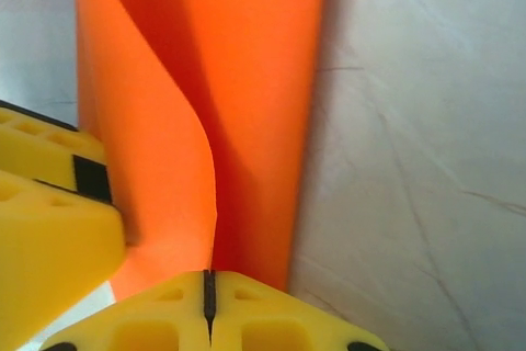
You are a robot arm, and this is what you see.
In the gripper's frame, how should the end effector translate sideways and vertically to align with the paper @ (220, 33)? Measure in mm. It's 2 mm right and 52 mm up in the gripper's frame.
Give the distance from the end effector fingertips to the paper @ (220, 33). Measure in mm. About 55 mm from the paper @ (220, 33).
